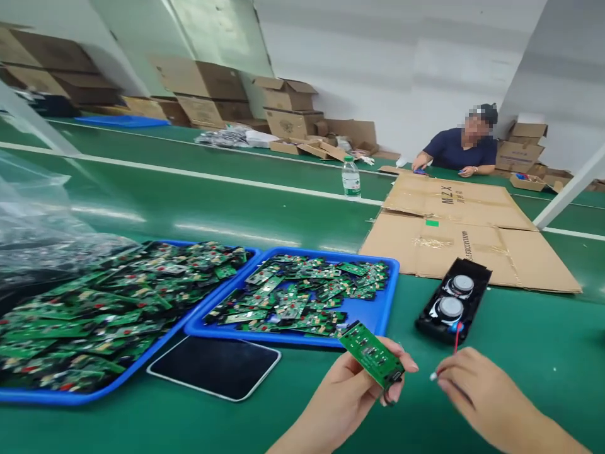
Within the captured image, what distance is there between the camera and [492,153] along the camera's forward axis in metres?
0.968

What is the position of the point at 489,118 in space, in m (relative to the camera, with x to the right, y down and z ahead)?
(0.992, -0.892, 0.850)

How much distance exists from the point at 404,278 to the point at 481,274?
0.632ft

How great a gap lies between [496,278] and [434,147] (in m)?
1.381

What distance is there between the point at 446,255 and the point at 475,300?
19.3cm

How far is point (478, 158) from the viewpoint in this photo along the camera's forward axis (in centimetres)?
104.4

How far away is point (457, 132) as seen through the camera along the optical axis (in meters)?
1.057

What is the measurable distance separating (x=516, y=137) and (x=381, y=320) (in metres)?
3.195

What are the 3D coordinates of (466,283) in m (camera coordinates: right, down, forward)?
(0.329, 0.177, 0.350)

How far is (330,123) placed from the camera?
308.8cm

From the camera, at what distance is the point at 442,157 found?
125.4cm

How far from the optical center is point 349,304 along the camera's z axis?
45.5 cm

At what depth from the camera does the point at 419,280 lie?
1.495ft

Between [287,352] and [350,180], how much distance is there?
2.192ft

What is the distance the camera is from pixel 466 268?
36.8 centimetres

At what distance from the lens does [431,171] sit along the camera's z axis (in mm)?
1294

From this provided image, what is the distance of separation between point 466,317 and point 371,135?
3396mm

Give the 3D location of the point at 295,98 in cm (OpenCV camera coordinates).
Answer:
(-8.5, -212.8, 295.2)
